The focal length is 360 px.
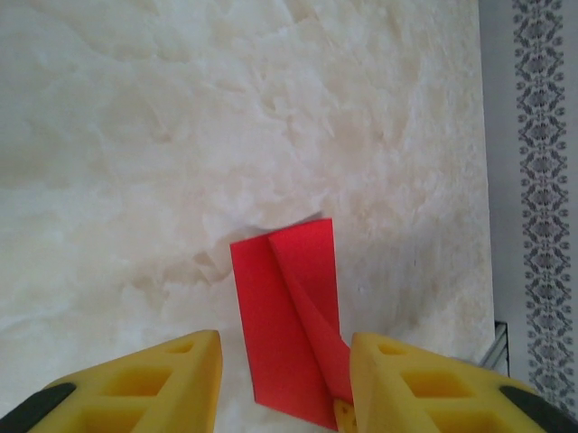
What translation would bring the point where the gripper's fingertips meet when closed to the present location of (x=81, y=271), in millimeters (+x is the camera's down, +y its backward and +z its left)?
(-11, -66, 92)

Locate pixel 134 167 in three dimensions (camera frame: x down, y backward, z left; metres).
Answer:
(-0.026, -0.177, 0.075)

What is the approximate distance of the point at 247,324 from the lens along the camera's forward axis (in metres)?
0.228

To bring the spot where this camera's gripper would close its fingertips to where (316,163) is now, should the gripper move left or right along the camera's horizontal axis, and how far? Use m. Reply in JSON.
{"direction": "right", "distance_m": 0.026}

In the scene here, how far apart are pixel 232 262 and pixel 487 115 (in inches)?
26.82

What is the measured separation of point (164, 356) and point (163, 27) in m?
0.179

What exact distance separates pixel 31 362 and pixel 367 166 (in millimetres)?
287

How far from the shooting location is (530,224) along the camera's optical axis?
66.5cm

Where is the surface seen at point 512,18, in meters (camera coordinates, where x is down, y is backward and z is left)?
(-0.371, -0.647, -0.423)

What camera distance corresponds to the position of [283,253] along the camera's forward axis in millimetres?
247

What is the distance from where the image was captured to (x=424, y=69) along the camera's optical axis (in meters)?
0.438

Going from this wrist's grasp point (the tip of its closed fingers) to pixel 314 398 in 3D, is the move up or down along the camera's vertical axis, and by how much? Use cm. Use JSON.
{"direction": "down", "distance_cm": 10.3}

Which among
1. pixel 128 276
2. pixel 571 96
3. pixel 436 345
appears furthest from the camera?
pixel 571 96

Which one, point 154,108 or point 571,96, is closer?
point 154,108

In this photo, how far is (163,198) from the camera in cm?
18.9

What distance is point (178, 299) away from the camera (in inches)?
7.64

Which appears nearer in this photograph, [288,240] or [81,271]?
[81,271]

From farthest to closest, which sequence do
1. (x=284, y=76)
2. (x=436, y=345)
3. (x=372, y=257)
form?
1. (x=436, y=345)
2. (x=372, y=257)
3. (x=284, y=76)

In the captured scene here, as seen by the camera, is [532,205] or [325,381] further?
[532,205]

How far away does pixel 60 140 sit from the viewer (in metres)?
0.154

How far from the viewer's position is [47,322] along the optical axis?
15.0 centimetres

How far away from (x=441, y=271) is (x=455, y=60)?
312mm

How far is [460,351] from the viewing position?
517 mm

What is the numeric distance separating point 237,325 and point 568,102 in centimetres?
70.3

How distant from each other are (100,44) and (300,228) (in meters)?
0.164

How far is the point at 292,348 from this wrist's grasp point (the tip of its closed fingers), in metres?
0.172

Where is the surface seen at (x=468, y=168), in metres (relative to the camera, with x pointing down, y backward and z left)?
(-0.081, -0.558, -0.293)
